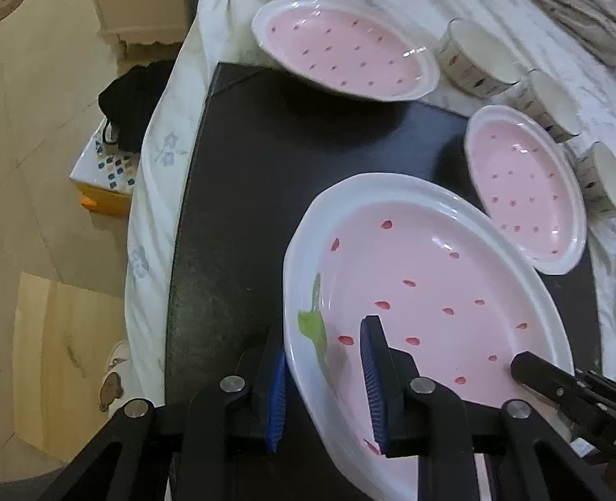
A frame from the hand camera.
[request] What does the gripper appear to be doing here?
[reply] It seems to be grasping or moving a large pink dish with a white rim.
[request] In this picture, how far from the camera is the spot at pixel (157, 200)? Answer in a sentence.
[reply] Its depth is about 22.2 cm.
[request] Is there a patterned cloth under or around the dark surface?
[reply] Yes, a pale cloth with a floral pattern can be seen there.
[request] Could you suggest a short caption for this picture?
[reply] Gripper reaching for pink strawberry-style dishes
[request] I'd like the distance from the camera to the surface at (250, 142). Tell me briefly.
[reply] Around 24.3 cm.
